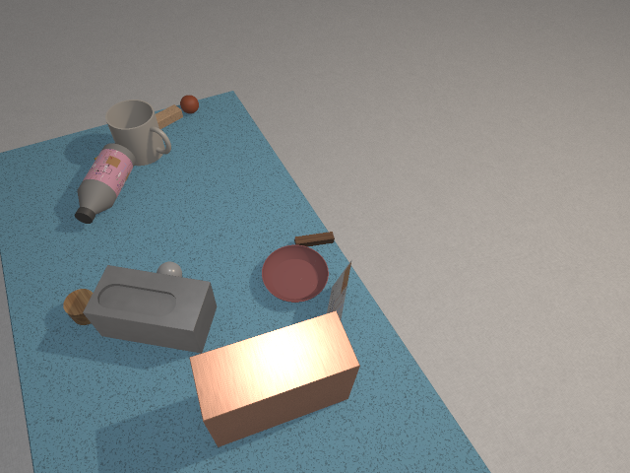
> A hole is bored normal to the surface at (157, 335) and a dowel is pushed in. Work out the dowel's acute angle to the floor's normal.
About 90 deg.
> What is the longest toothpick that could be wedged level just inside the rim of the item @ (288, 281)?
About 10.7 cm.
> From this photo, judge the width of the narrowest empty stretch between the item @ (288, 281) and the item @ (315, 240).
About 1.2 cm.
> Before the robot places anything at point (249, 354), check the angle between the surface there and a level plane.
About 0 deg.
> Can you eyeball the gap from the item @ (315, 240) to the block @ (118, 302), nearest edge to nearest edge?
About 17.1 cm.
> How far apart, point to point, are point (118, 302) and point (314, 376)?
About 30.8 cm.
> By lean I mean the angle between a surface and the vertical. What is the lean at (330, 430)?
About 90 deg.
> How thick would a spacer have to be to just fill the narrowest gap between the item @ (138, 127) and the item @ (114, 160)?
About 0.9 cm.
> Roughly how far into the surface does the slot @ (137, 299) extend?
About 0.6 cm.
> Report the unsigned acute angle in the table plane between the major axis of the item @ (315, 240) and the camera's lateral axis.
About 12 deg.
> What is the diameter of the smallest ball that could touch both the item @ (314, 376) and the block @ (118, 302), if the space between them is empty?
About 5.8 cm.
